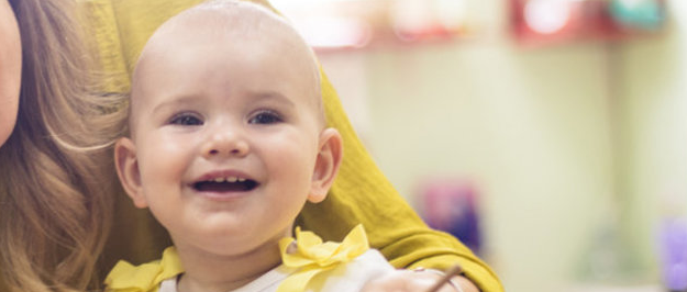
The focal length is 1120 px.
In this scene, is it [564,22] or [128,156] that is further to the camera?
[564,22]

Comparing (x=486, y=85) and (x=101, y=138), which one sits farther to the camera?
(x=486, y=85)

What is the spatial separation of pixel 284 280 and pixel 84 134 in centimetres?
20

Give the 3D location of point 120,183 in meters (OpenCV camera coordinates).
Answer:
(-0.17, 0.03, 0.84)

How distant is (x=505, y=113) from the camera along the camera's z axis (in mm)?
3579

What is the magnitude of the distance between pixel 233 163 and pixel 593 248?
296cm

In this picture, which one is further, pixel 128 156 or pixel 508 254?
pixel 508 254

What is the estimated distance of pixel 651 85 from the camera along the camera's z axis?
11.7 ft

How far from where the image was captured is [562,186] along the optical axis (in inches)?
143

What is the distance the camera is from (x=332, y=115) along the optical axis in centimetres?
86

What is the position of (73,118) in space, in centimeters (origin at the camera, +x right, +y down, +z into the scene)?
(-21, -2, 85)

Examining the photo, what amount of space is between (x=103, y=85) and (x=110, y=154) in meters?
0.06

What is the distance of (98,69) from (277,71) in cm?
19

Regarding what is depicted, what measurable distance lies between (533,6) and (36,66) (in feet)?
9.33

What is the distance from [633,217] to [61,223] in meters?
3.03

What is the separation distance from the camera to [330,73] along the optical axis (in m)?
3.27

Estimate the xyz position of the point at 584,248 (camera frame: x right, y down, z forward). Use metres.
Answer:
(0.73, 0.31, 3.57)

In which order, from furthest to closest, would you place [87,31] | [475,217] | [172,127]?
[475,217]
[87,31]
[172,127]

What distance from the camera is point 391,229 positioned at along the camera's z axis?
2.81 feet

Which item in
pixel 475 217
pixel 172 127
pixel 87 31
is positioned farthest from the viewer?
pixel 475 217

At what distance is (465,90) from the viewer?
3.56m

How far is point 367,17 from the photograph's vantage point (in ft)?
11.3

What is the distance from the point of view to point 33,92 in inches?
33.7
